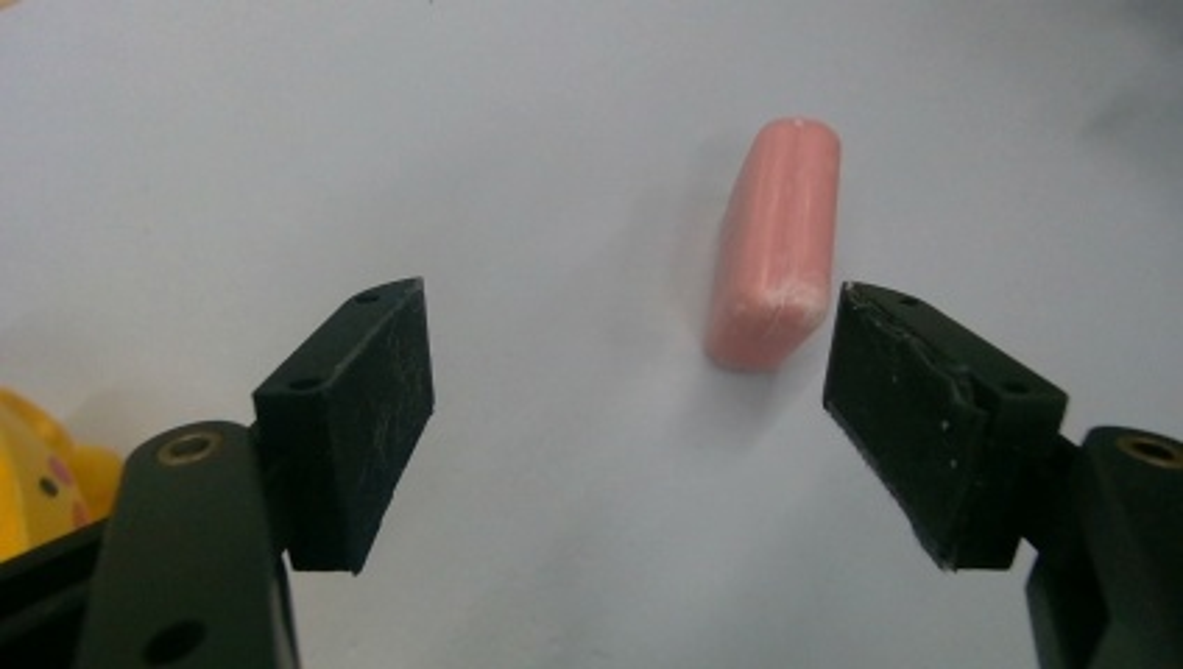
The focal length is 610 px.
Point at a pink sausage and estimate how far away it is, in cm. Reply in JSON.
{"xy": [771, 302], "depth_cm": 18.1}
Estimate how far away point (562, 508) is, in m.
0.207
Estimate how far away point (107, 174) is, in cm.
25.4
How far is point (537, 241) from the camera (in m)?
0.246
